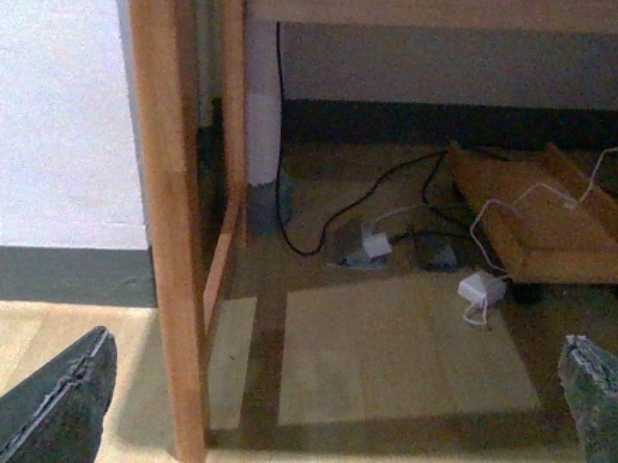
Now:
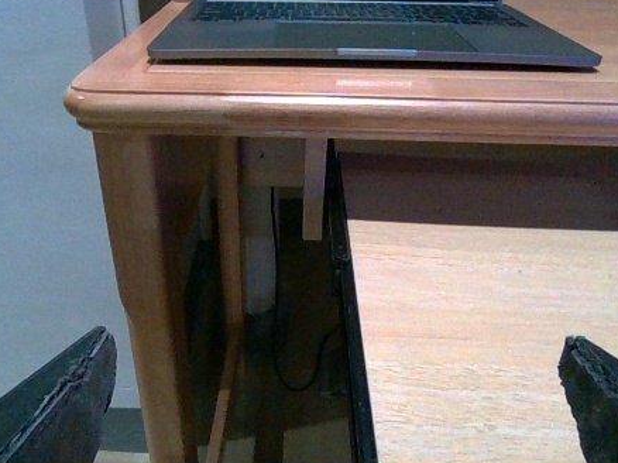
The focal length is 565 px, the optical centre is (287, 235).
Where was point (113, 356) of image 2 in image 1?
on the gripper
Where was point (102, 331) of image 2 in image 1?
on the gripper
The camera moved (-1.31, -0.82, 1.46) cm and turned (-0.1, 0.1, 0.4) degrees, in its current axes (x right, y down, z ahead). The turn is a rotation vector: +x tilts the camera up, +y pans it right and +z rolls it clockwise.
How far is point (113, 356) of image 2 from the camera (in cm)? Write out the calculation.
Match in image 1: it moves with the camera, so can't triangulate
Depth by eye ≈ 10.2 cm
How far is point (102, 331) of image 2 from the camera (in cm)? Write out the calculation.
Match in image 1: it moves with the camera, so can't triangulate
Depth by eye ≈ 10.1 cm
